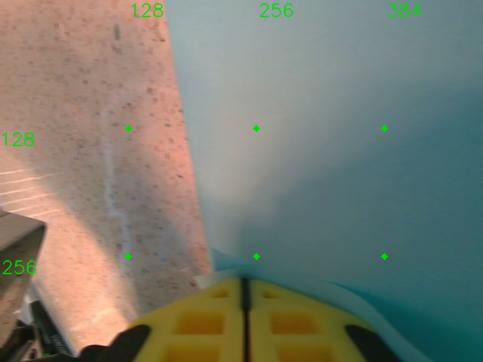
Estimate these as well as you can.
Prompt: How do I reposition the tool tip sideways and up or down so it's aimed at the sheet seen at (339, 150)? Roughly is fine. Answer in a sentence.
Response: In its own frame, the gripper should go toward the sheet seen at (339, 150) by 20 millimetres to the right and 50 millimetres up.

